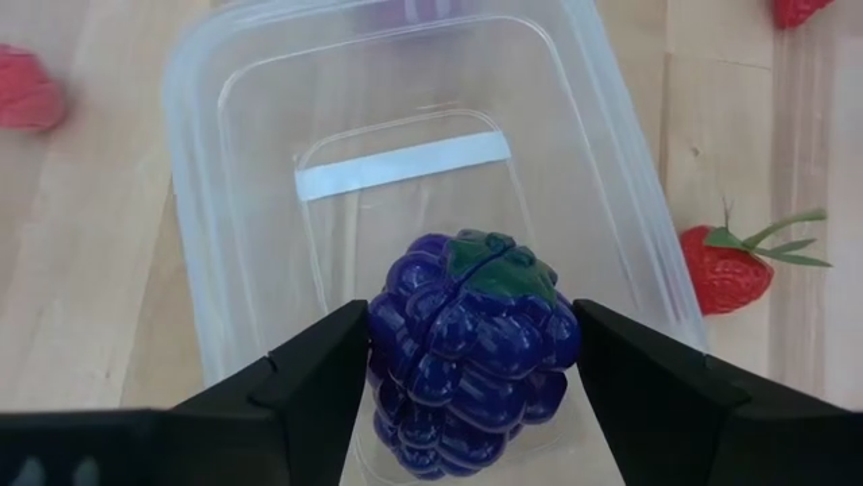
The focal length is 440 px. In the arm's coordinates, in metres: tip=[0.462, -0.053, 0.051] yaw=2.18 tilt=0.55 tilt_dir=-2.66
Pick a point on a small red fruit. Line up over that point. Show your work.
Small red fruit: at (730, 274)
Where the gripper would land: (475, 322)
Offset right in the image: about 0.088 m
Offset up in the image: about 0.016 m
Image right, in the arm's axes = (cos(yaw), sin(yaw)) = (cos(2.18), sin(2.18)) = (-0.572, 0.820)
Image up, in the arm's axes = (-sin(yaw), cos(yaw)) = (-0.820, -0.572)
Move = offset right * image right + offset up * image up = 0.088 * (-0.572, 0.820) + 0.016 * (-0.820, -0.572) = (-0.063, 0.063) m
Goal = tip + move = (0.462, -0.053) + (-0.063, 0.063) = (0.399, 0.010) m
Distance to move = sqrt((-0.063)^2 + 0.063^2) = 0.089 m
Lined up before moving (within 0.02 m)? 0.089 >= 0.02, so no
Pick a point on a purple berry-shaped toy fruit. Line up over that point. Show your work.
Purple berry-shaped toy fruit: at (475, 331)
Where the gripper would land: (475, 322)
Offset right in the image: about -0.004 m
Offset up in the image: about -0.002 m
Image right, in the arm's axes = (cos(yaw), sin(yaw)) = (cos(2.18), sin(2.18)) = (-0.572, 0.820)
Image up, in the arm's axes = (-sin(yaw), cos(yaw)) = (-0.820, -0.572)
Move = offset right * image right + offset up * image up = -0.004 * (-0.572, 0.820) + (-0.002) * (-0.820, -0.572) = (0.004, -0.002) m
Goal = tip + move = (0.462, -0.053) + (0.004, -0.002) = (0.466, -0.055) m
Distance to move = sqrt(0.004^2 + (-0.002)^2) = 0.004 m
Lined up before moving (within 0.02 m)? 0.004 < 0.02, so yes
